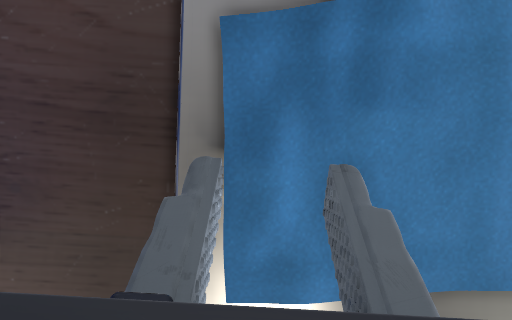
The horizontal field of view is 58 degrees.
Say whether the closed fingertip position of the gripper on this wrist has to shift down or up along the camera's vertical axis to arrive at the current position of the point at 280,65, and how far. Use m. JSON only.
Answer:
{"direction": "up", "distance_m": 0.049}

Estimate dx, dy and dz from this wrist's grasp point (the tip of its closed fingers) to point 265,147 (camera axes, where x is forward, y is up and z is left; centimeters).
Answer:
(3.4, 1.4, 0.2)

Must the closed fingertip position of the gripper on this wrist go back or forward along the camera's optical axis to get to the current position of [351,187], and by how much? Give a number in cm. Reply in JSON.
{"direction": "back", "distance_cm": 2.1}

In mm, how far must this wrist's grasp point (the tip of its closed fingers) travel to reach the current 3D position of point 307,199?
44

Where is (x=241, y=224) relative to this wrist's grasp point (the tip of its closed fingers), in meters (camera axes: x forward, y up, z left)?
(0.039, -0.019, 0.013)

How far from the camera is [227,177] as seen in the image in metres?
0.20

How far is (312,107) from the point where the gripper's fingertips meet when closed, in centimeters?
4.9

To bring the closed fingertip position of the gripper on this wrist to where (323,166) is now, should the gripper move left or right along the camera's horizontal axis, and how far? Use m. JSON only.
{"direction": "right", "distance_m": 0.023}

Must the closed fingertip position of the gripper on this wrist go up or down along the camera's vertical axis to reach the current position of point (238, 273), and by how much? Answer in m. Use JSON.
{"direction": "down", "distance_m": 0.042}

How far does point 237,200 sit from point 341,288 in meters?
0.08

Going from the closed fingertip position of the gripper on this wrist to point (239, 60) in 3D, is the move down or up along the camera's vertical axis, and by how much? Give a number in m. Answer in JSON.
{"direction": "up", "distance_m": 0.051}

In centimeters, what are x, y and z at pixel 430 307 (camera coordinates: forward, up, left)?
(9.6, -3.1, -3.6)

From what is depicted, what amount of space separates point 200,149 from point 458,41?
11.9 centimetres

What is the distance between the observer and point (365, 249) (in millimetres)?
114

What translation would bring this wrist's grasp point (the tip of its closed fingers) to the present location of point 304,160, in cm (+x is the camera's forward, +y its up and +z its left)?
(3.7, 0.9, -1.5)

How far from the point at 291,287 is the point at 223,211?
46mm

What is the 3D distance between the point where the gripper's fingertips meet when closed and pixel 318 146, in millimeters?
44

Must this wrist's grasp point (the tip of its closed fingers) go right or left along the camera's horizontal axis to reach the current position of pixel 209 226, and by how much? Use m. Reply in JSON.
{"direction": "left", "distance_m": 0.019}

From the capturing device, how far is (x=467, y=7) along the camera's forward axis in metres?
0.19

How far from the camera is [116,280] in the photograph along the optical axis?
9.12 inches
